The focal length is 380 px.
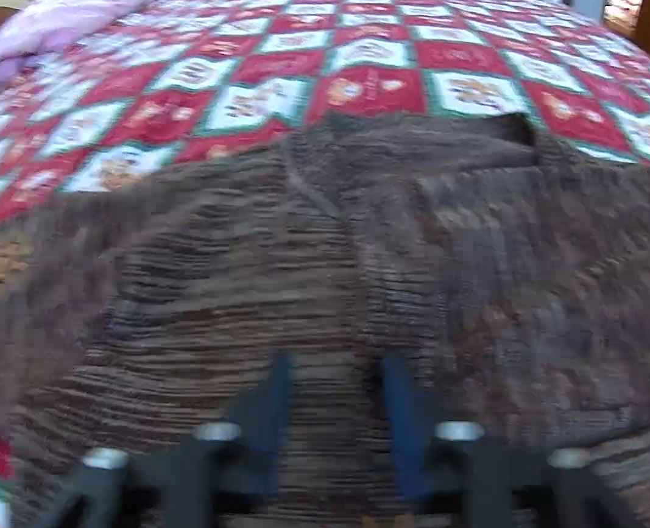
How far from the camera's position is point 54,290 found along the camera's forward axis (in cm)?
16.1

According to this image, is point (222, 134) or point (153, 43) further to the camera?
point (153, 43)

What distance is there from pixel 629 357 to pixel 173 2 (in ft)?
4.128

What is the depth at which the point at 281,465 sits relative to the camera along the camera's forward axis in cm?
10.6

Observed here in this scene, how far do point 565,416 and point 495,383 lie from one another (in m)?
0.030

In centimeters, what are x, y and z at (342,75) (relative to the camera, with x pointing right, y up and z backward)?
(1.5, 17.0, -30.7)

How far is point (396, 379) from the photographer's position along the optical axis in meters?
0.101

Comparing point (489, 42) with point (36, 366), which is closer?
point (36, 366)

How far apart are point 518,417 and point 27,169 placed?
0.407 metres

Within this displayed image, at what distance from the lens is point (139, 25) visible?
0.652 m

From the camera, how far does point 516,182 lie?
176mm

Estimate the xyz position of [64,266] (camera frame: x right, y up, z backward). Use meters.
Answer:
(-0.145, -0.001, -0.171)

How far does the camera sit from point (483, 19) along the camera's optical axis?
48.6 cm

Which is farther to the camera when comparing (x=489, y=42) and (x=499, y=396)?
(x=489, y=42)

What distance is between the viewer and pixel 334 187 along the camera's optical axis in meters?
0.185

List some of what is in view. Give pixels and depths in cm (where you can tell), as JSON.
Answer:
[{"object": "brown ribbed garment", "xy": [347, 265], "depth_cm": 15.4}, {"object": "pink pillow", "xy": [52, 15]}]

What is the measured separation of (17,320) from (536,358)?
0.812ft

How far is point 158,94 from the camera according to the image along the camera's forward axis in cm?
32.3
